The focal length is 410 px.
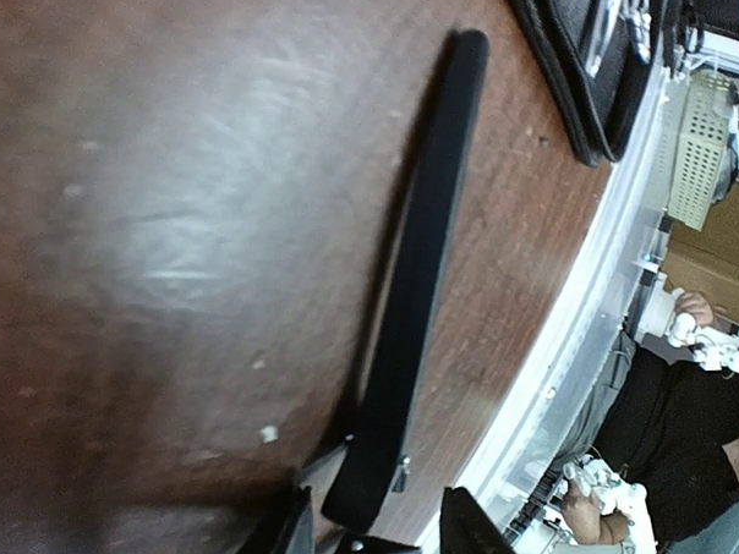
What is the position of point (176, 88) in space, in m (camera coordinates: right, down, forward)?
(-0.023, -0.023, 0.043)

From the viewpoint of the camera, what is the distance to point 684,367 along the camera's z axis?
0.77 metres

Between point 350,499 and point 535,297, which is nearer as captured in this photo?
point 350,499

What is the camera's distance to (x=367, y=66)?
0.06 m

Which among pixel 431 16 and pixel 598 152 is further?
pixel 598 152

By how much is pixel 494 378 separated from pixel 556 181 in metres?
0.09

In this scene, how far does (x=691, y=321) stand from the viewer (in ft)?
2.41

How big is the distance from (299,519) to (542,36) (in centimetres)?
12.8

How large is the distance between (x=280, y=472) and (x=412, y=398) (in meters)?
0.03

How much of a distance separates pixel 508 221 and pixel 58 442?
124mm

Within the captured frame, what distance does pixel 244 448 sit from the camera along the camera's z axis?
0.07 m

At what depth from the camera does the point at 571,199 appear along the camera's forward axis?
0.17m

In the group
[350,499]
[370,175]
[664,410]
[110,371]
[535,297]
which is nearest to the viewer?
[110,371]

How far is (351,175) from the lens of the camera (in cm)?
6.9

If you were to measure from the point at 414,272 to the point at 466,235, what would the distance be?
0.03m

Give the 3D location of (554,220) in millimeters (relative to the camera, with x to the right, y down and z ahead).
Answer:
(76, -24, 156)

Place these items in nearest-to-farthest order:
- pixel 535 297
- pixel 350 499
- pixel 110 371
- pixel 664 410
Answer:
pixel 110 371, pixel 350 499, pixel 535 297, pixel 664 410

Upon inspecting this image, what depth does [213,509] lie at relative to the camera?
0.07 metres

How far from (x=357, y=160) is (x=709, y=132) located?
0.70 m

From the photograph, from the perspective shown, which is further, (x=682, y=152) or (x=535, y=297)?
(x=682, y=152)

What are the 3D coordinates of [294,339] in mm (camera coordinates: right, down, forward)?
(-14, 11, 73)

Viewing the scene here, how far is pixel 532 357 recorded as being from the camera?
0.684 ft

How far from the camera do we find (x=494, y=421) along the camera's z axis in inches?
8.02
